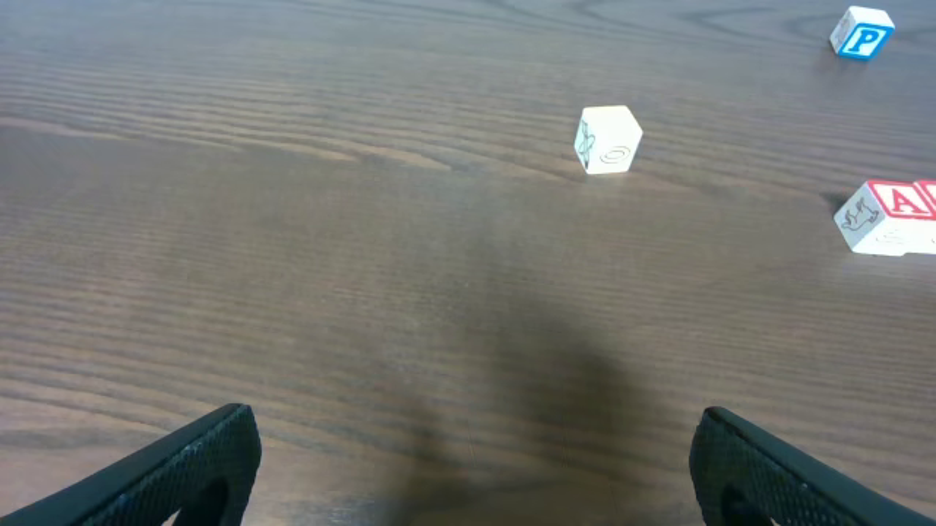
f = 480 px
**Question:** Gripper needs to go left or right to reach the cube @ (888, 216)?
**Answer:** right

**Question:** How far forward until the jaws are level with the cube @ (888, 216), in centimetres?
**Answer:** 16.8

